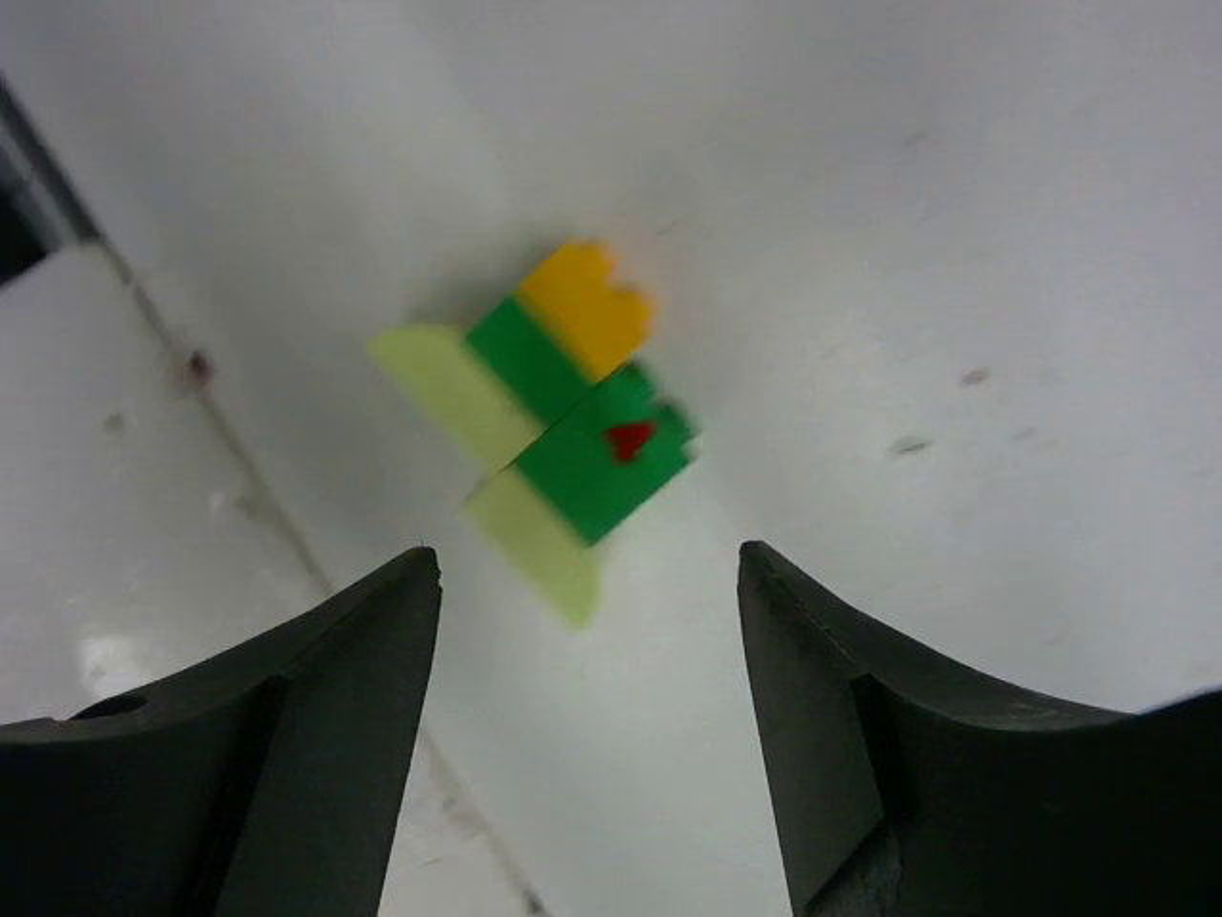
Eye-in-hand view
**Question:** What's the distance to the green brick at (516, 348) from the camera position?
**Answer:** 19.3 cm

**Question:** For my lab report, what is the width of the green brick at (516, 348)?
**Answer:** 1.6 cm

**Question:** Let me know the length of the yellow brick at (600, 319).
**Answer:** 3.1 cm

